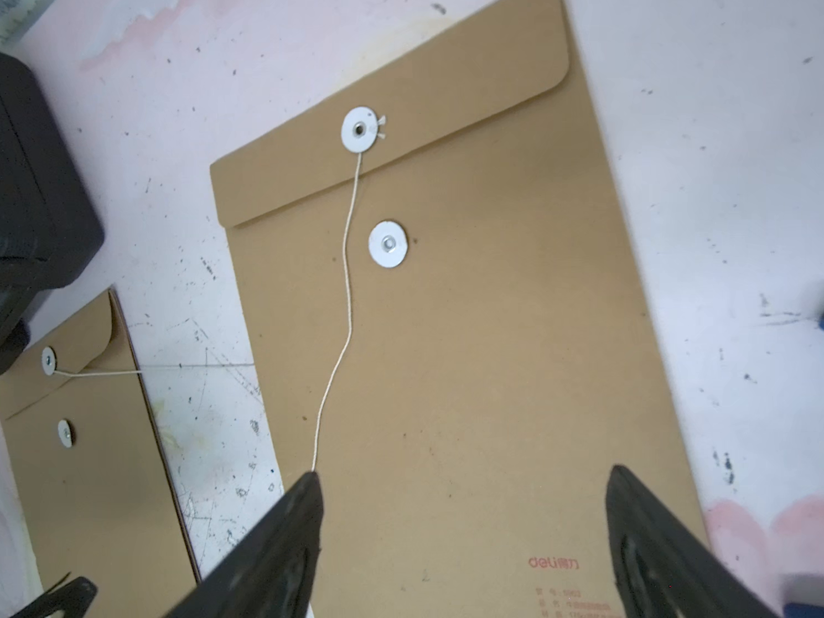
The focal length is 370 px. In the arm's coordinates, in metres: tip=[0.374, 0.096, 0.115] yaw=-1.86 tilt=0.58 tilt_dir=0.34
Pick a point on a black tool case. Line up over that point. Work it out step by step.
Black tool case: pixel (46, 238)
Spot straight below the gripper: (531, 386)
Gap right in the image ~ -0.347 m
Gap up in the image ~ 0.075 m
Image right, in the arm's axes = (cos(yaw), sin(yaw)) = (cos(-1.86), sin(-1.86)) = (-0.285, -0.958)
Image up, in the arm's axes = (-sin(yaw), cos(yaw)) = (0.958, -0.285)
Move = gap right * image right + gap up * image up = -0.347 * (-0.285, -0.958) + 0.075 * (0.958, -0.285) = (0.171, 0.311) m
Goal = tip + move = (0.374, 0.096) + (0.171, 0.311) = (0.545, 0.407) m
Distance to move = sqrt(0.171**2 + 0.311**2) = 0.355 m
Lined up already (within 0.02 m)? 0.355 >= 0.02, so no
